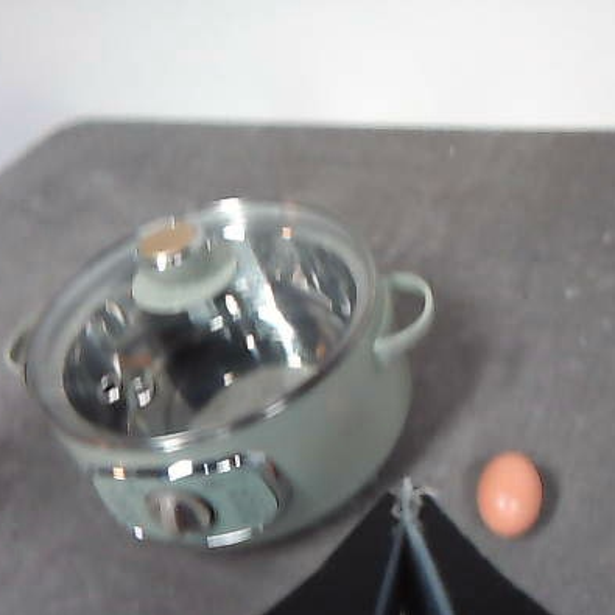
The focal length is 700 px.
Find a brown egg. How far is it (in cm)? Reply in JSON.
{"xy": [509, 491], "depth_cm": 45.1}
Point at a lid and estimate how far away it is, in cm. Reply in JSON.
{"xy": [204, 319], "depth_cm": 54.7}
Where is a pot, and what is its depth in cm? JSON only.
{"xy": [215, 369], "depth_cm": 57.1}
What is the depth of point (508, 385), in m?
0.557
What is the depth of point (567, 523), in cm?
46.8
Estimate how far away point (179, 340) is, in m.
0.543
